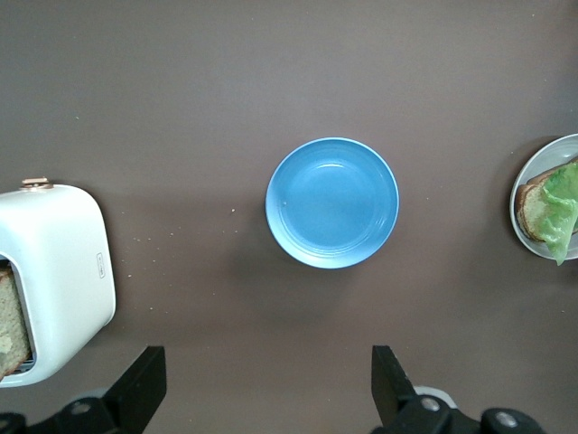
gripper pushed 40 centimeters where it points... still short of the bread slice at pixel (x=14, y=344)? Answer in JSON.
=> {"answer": false}
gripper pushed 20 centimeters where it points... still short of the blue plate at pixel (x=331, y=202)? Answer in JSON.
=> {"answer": true}
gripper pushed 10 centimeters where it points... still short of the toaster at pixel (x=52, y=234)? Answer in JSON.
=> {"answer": true}
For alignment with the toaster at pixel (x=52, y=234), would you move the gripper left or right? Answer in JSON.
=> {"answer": "left"}
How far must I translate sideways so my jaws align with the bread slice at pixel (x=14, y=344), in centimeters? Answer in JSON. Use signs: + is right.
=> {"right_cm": -29.6}
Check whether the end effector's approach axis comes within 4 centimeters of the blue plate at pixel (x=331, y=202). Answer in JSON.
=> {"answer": false}
